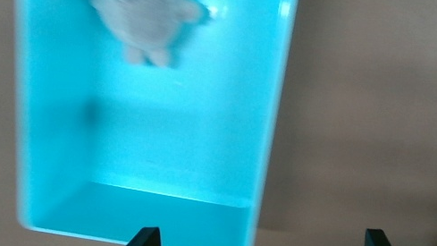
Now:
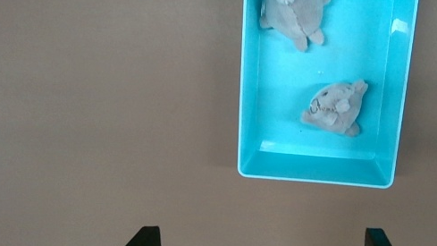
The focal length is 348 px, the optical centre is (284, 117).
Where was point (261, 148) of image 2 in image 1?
[94, 179]
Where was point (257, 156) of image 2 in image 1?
[82, 192]
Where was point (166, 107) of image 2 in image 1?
out of view
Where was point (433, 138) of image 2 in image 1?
[328, 187]
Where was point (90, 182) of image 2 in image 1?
out of view
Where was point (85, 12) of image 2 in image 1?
out of view
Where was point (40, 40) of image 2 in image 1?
out of view
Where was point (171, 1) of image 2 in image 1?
out of view
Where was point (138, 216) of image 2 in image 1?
out of view
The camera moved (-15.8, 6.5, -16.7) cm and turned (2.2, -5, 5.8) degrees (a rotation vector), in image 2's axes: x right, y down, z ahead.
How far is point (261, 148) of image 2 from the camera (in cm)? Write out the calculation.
Same point in image 1: (94, 179)
Lens distortion: small
Without the rotation = (94, 179) rotated by (-2.2, 5, -5.8) degrees = (138, 207)
Disparity in x = 138 - 261 = -123 px
Pixels from centre = 138 - 284 = -146 px
Depth = (focal length * move right - pixels from centre * move ahead) / disparity = (348 * (-15.8) - (-146) * (-16.7)) / (-123) = (-5498.4 - 2438.2) / (-123) = -7936.6 / (-123) = 64.5 cm
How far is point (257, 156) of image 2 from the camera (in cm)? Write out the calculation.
Same point in image 1: (82, 192)
Lens distortion: small
Without the rotation = (82, 192) rotated by (-2.2, 5, -5.8) degrees = (128, 220)
Disparity in x = 128 - 257 = -129 px
Pixels from centre = 128 - 284 = -156 px
Depth = (focal length * move right - pixels from centre * move ahead) / disparity = (348 * (-15.8) - (-156) * (-16.7)) / (-129) = (-5498.4 - 2605.2) / (-129) = -8103.6 / (-129) = 62.8 cm
